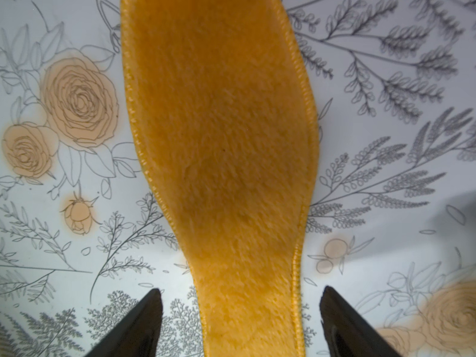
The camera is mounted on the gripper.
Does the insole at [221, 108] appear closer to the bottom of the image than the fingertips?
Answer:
nope
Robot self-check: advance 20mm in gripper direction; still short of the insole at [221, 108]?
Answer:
yep
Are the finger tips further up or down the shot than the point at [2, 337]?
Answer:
up
